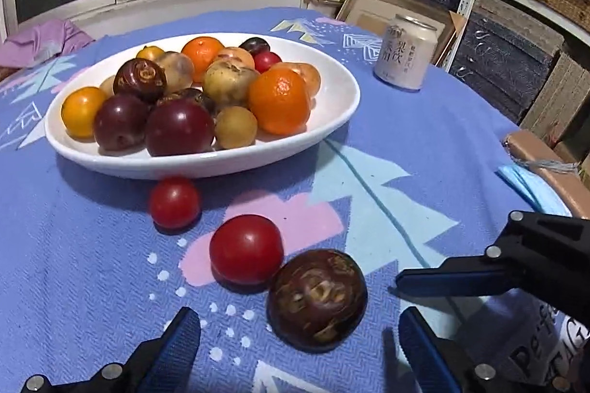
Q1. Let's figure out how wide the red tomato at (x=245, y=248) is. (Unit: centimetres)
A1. Around 3.2 cm, I'd say.

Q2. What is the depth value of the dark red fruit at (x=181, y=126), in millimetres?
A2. Approximately 141 mm.

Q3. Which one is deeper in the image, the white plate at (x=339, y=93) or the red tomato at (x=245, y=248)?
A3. I think the white plate.

